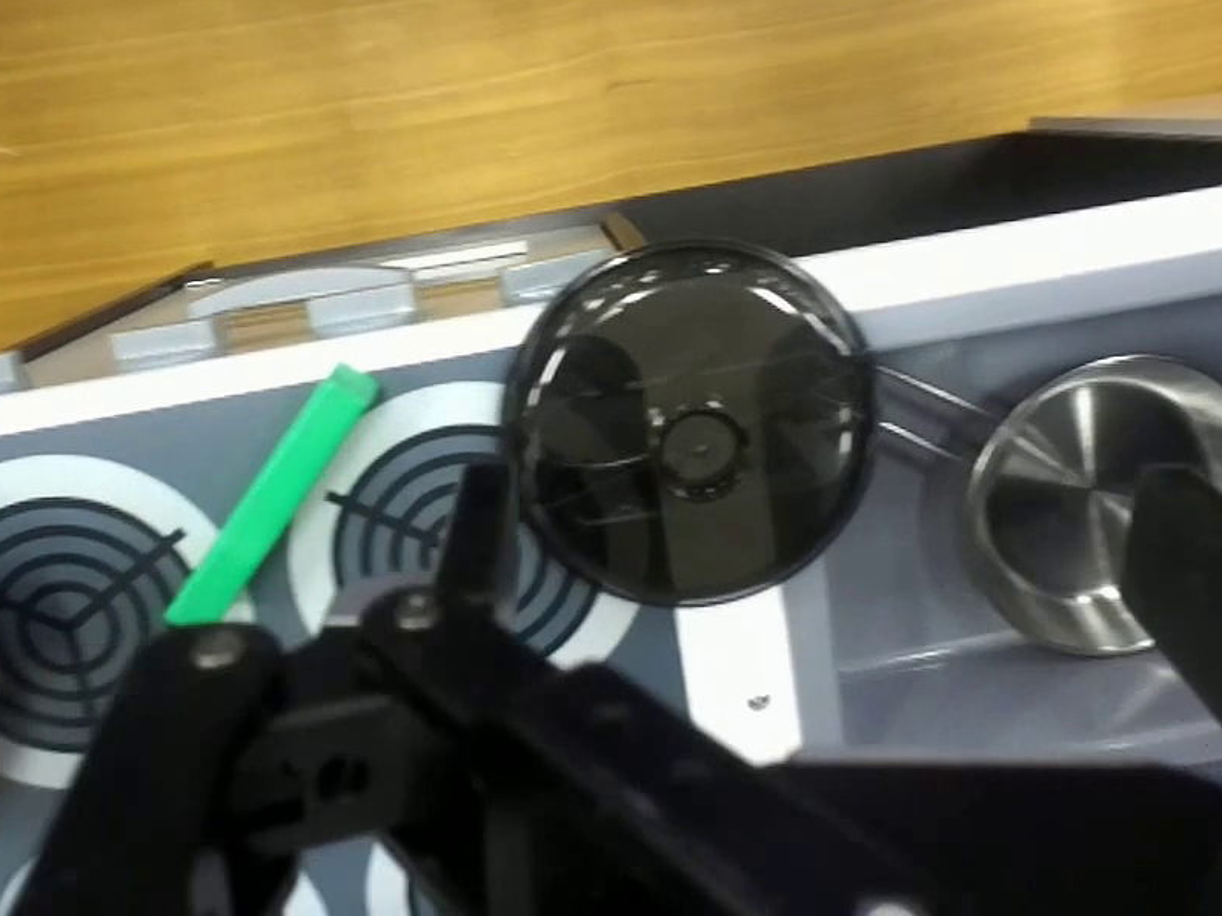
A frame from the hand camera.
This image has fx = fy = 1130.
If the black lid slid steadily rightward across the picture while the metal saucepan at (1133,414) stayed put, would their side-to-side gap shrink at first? yes
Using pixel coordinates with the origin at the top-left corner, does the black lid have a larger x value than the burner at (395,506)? yes
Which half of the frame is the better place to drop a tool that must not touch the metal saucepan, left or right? left
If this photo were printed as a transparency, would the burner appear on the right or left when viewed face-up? left
